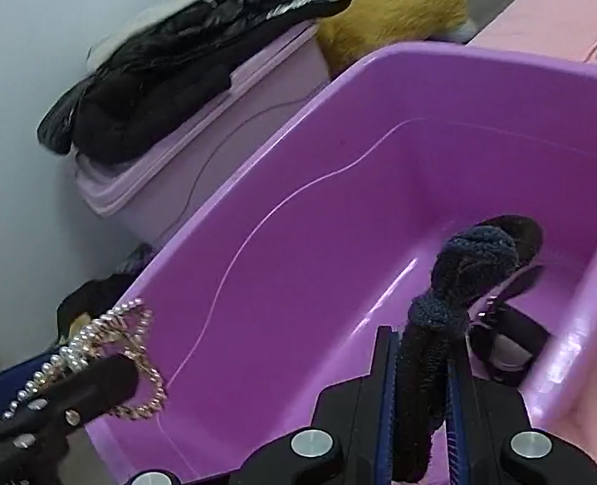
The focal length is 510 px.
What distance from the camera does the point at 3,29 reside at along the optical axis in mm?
1198

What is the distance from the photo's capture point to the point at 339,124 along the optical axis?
15.28 inches

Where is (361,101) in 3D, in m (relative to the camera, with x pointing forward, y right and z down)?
(0.392, 0.048, -0.111)

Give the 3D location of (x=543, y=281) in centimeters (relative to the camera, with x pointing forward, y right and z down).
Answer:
(39.3, 20.4, 3.5)

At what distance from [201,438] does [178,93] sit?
84.9cm

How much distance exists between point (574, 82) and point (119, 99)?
99.2 centimetres

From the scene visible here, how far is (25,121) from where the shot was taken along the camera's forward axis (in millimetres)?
1339

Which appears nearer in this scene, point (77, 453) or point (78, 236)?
point (77, 453)

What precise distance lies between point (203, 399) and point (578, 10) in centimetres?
69.6

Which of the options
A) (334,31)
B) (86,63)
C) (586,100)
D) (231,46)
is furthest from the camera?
(334,31)

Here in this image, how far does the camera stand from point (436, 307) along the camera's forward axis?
10.4 centimetres

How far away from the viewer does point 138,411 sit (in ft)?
0.749

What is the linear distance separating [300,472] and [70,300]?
1643 mm

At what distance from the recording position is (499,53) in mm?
319

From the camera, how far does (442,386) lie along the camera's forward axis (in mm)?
107

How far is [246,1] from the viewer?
1.137 m

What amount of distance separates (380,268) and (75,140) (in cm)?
91.3

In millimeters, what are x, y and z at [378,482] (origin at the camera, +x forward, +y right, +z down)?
(76, 11, 39)

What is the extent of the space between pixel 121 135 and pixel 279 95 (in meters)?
0.390

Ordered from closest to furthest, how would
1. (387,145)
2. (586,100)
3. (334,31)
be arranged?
1. (586,100)
2. (387,145)
3. (334,31)

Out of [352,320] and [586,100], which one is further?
[352,320]

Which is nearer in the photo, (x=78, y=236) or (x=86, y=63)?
(x=86, y=63)

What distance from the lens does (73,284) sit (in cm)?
161.2
